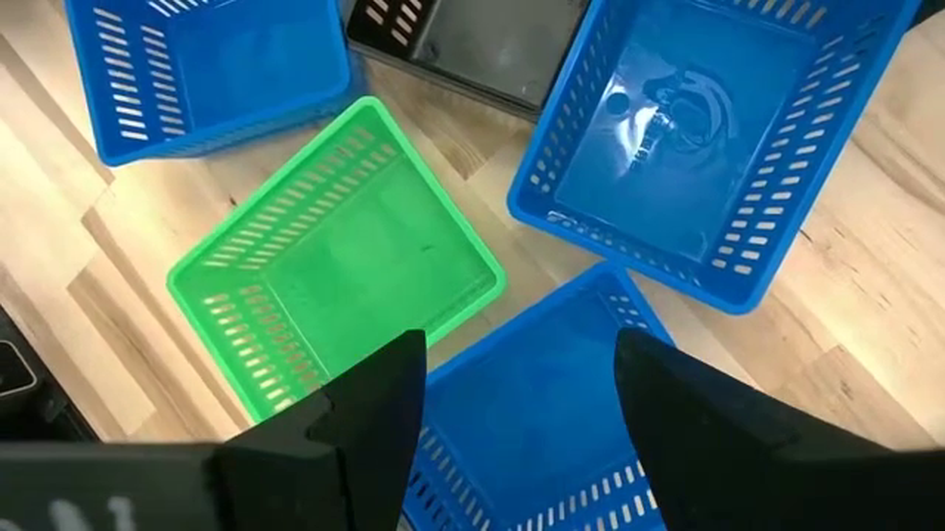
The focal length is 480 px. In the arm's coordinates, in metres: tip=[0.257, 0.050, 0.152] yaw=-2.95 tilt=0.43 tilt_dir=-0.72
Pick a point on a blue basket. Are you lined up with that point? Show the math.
Blue basket: at (517, 398)
Going straight down, the gripper lands at: (566, 304)
Offset right in the image ≈ -0.032 m
Offset up in the image ≈ -0.062 m
Image right, in the arm's axes = (cos(yaw), sin(yaw)) = (cos(-2.95), sin(-2.95)) = (-0.982, -0.190)
Image up, in the arm's axes = (-sin(yaw), cos(yaw)) = (0.190, -0.982)
Move = offset right × image right + offset up × image up = -0.032 × (-0.982, -0.190) + (-0.062) × (0.190, -0.982) = (0.020, 0.067) m
Goal = tip + move = (0.257, 0.050) + (0.020, 0.067) = (0.277, 0.117) m
Length of the move = √(0.020² + 0.067²) = 0.070 m
Lined up (within 0.02 m)? 0.070 ≥ 0.02, so no
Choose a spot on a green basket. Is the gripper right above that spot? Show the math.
Green basket: at (337, 278)
Going straight down, the gripper lands at: (566, 304)
Offset right in the image ≈ -0.144 m
Offset up in the image ≈ 0.007 m
Image right, in the arm's axes = (cos(yaw), sin(yaw)) = (cos(-2.95), sin(-2.95)) = (-0.982, -0.190)
Image up, in the arm's axes = (-sin(yaw), cos(yaw)) = (0.190, -0.982)
Move = offset right × image right + offset up × image up = -0.144 × (-0.982, -0.190) + 0.007 × (0.190, -0.982) = (0.143, 0.020) m
Goal = tip + move = (0.257, 0.050) + (0.143, 0.020) = (0.400, 0.070) m
Length of the move = √(0.143² + 0.020²) = 0.144 m
Lined up (within 0.02 m)? 0.144 ≥ 0.02, so no
